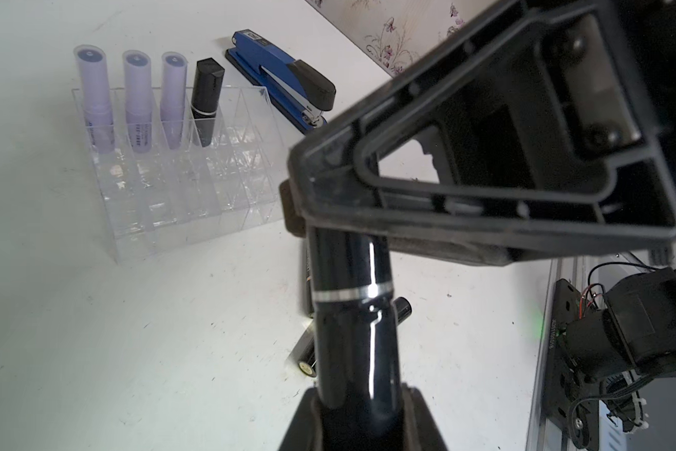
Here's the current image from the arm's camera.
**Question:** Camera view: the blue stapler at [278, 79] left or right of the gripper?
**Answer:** left

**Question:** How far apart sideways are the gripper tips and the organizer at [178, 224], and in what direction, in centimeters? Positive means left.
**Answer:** +16.0

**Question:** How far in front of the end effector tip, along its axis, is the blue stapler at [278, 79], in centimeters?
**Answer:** 38.3

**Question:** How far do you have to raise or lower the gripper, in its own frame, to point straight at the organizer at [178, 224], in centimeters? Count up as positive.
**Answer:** -5.7

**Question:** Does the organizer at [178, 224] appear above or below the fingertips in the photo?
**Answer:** above

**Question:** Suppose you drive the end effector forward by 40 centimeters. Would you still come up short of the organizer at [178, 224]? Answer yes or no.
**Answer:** no

